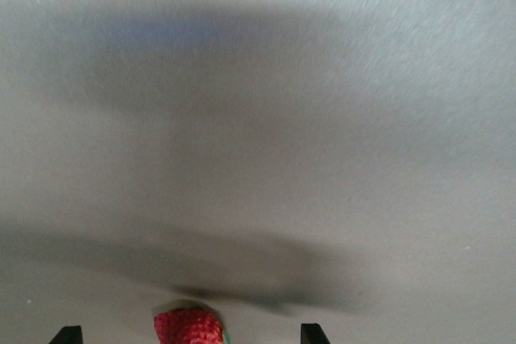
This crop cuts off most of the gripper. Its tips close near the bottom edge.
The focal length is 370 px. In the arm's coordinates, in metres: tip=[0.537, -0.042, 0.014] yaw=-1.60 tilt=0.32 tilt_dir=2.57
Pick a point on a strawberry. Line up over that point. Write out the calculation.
Strawberry: pixel (194, 342)
Going straight down, the gripper lands at: (194, 326)
Error right in the image ≈ 0.001 m
Error up in the image ≈ -0.005 m
Image right, in the arm's axes = (cos(yaw), sin(yaw)) = (cos(-1.60), sin(-1.60)) = (-0.029, -1.000)
Image up, in the arm's axes = (-sin(yaw), cos(yaw)) = (1.000, -0.029)
Move = error right × image right + error up × image up = 0.001 × (-0.029, -1.000) + (-0.005) × (1.000, -0.029) = (-0.005, -0.001) m
Goal = tip + move = (0.537, -0.042) + (-0.005, -0.001) = (0.532, -0.043) m
Distance to move = √((-0.005)² + (-0.001)²) = 0.005 m
Lined up to begin with (within 0.02 m)? 0.005 < 0.02, so yes
